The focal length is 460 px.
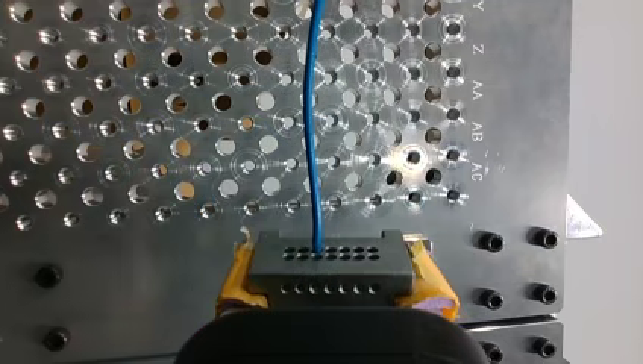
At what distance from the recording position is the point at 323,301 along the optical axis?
10.8cm

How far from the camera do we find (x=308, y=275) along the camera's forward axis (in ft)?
0.352

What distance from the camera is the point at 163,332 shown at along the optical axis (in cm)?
21.8

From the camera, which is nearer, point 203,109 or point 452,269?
point 203,109

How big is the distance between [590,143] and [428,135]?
0.098 meters

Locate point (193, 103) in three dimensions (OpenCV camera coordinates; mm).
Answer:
(-59, -41, 207)

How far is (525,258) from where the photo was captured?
0.783ft

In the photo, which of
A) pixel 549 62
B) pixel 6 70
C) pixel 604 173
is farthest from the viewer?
pixel 604 173

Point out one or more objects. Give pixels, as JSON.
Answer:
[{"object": "blue cable", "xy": [310, 114]}, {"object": "connector", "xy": [329, 263]}]

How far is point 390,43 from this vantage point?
0.706 feet

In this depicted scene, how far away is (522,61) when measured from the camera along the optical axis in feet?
0.739

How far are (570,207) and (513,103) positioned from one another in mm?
75

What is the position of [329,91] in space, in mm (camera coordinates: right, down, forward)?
(3, -48, 214)

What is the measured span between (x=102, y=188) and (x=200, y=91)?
6.2 centimetres

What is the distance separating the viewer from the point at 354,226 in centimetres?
22.4

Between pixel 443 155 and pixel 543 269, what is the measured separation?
8.2 centimetres

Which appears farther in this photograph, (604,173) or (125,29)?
(604,173)

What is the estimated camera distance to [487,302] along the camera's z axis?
23.5 cm
